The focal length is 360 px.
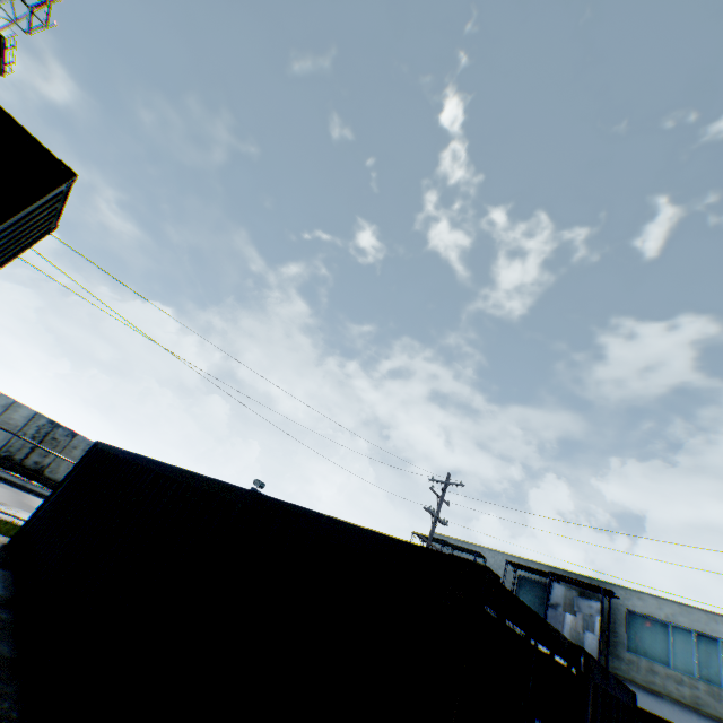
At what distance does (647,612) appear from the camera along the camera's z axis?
22.8 meters

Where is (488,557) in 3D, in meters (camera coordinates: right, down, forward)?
(10.68, 16.47, 30.38)

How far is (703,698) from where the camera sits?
64.1ft

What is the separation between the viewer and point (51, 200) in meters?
6.00

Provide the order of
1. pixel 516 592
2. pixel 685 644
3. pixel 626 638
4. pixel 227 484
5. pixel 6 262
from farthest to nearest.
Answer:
pixel 516 592
pixel 626 638
pixel 685 644
pixel 6 262
pixel 227 484

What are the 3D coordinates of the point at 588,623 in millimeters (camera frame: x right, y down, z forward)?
(13902, 16051, 22188)

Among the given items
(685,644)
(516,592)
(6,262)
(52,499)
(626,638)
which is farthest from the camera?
(516,592)

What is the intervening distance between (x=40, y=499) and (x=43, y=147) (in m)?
20.4

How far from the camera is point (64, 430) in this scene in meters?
22.8

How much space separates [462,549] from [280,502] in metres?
31.3

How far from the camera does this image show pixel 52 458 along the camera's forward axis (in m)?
22.3

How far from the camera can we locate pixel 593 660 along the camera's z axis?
12.5 feet

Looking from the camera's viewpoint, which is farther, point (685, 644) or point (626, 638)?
point (626, 638)

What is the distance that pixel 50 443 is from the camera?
22.3 meters

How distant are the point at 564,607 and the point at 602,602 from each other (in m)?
2.26

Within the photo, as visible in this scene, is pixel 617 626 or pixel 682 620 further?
pixel 617 626

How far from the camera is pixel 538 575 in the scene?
1083 inches

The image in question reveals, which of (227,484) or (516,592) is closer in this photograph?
(227,484)

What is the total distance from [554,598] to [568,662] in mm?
26525

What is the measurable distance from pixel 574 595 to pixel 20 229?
31.2m

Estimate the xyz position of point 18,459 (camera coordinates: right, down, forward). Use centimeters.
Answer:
(-2012, 574, 2122)

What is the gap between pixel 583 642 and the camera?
21.8 meters

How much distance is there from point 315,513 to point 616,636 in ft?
98.8
